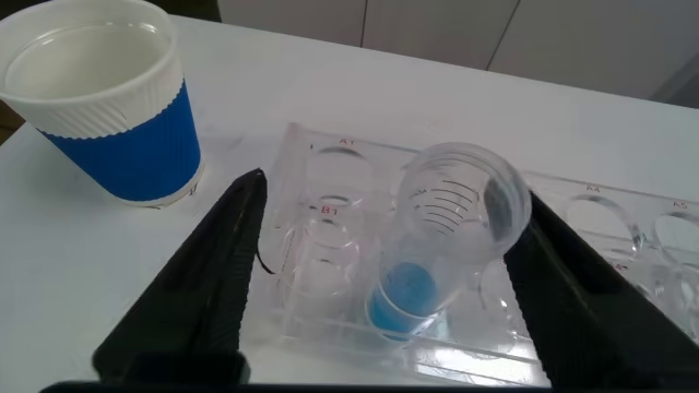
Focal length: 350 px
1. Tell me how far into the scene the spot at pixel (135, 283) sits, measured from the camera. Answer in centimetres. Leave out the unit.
18.3
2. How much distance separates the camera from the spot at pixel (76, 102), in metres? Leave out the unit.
0.132
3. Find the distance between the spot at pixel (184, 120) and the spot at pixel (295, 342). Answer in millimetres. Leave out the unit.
126
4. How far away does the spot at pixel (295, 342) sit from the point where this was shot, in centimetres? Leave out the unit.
17.2
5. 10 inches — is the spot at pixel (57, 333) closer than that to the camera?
yes
